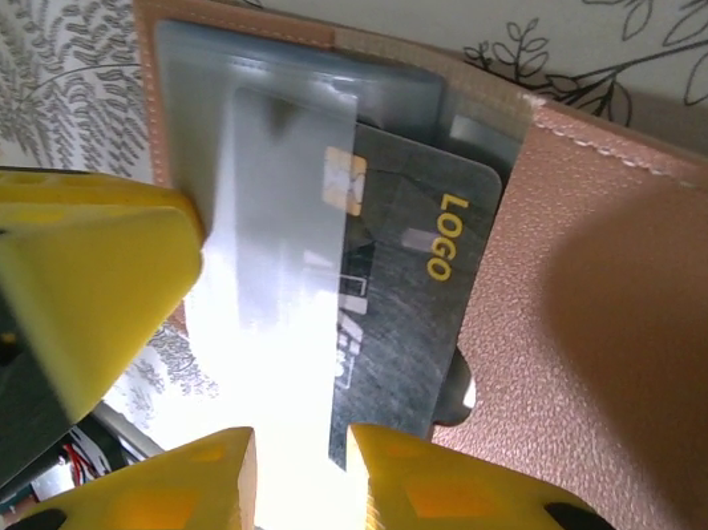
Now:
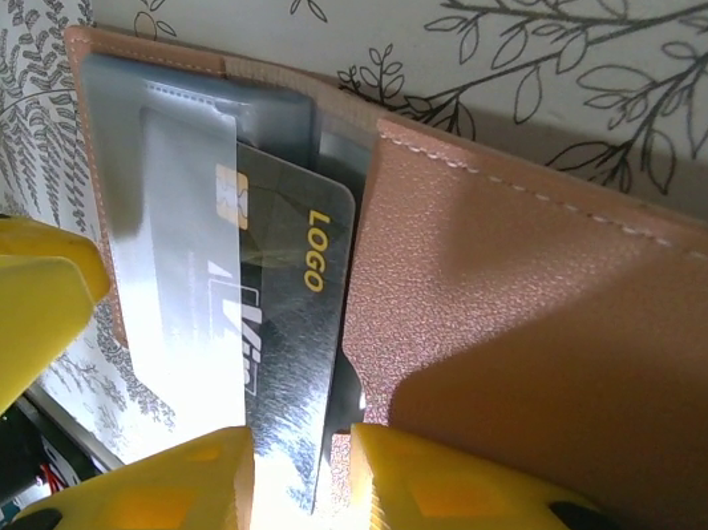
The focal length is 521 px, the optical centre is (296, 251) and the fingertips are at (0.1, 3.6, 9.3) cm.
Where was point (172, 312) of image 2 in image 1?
[252, 304]
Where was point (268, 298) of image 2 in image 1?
[378, 287]
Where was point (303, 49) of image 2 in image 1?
[423, 23]
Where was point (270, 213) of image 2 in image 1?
[391, 198]
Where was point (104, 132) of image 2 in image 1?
[182, 106]
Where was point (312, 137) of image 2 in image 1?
[440, 120]
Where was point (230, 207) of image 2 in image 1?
[339, 192]
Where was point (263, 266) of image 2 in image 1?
[375, 254]
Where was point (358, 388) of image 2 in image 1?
[468, 384]
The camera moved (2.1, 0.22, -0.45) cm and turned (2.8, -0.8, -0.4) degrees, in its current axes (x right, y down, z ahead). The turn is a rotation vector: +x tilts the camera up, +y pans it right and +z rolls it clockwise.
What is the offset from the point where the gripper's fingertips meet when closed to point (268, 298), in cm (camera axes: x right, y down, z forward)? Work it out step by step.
Match in image 1: (378, 287)
Lens distortion: small
Without the rotation = (378, 287) rotated by (-2.8, 0.8, 0.4) degrees = (386, 313)
Disparity in x = 386 - 268 = 118 px
Pixels from centre = 386 - 296 = 90 px
Depth = (focal length · move right - pixels from centre · move ahead) / disparity = (521 · 2.1 - 90 · (-0.45)) / 118 = (1094.1 - (-40.5)) / 118 = 1134.6 / 118 = 9.6 cm
Right of the camera = (x - centre x) · depth / focal length = (268 - 296) · 9.6 / 521 = -0.5 cm
Down from the camera = (y - centre y) · depth / focal length = (298 - 251) · 9.6 / 521 = 0.9 cm
Offset = (right, down, depth) - fingertips = (-0.5, 0.9, 9.6) - (0.1, 3.6, 9.3) = (-0.6, -2.7, 0.3) cm
Would the fingertips close on that exact spot? no
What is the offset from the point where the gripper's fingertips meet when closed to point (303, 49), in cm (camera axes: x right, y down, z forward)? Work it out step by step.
Match in image 1: (423, 23)
Lens distortion: small
Without the rotation = (423, 23) rotated by (-2.8, 0.8, 0.4) degrees = (430, 53)
Disparity in x = 430 - 303 = 127 px
Pixels from centre = 430 - 296 = 134 px
Depth = (focal length · move right - pixels from centre · move ahead) / disparity = (521 · 2.1 - 134 · (-0.45)) / 127 = (1094.1 - (-60.3)) / 127 = 1154.4 / 127 = 9.1 cm
Right of the camera = (x - centre x) · depth / focal length = (303 - 296) · 9.1 / 521 = 0.1 cm
Down from the camera = (y - centre y) · depth / focal length = (49 - 251) · 9.1 / 521 = -3.5 cm
Offset = (right, down, depth) - fingertips = (0.1, -3.5, 9.1) - (0.1, 3.6, 9.3) = (0.0, -7.1, -0.2) cm
Would the fingertips close on that exact spot? no
